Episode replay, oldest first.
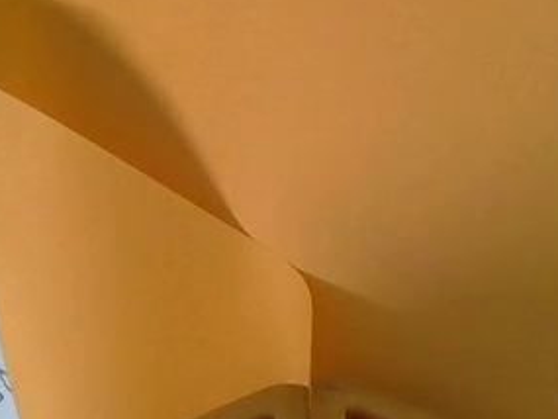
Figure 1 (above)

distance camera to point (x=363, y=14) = 8.9 cm
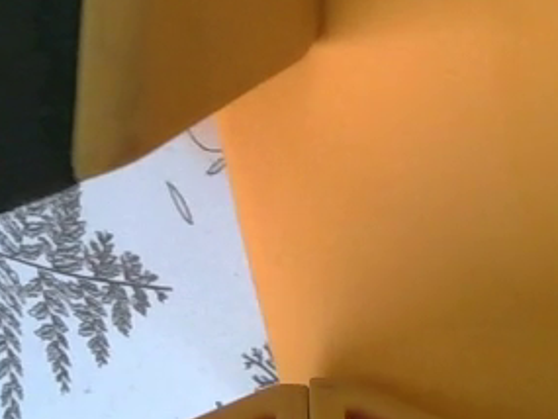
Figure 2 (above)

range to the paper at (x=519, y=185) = 7.7 cm
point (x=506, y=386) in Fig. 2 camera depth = 8.2 cm
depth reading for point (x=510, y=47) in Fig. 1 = 8.2 cm
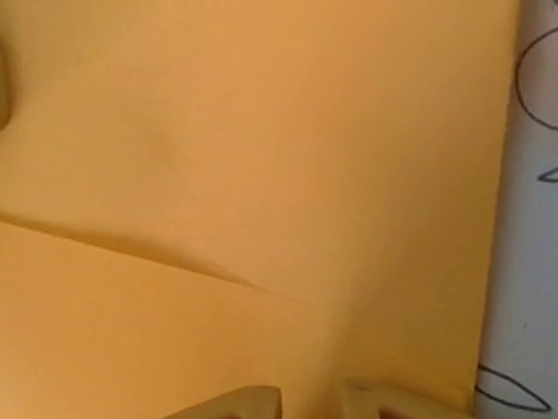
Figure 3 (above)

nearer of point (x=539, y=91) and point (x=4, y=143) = Point (x=539, y=91)
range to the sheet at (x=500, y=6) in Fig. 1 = 8.2 cm
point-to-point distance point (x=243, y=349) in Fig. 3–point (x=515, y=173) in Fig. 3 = 4.4 cm
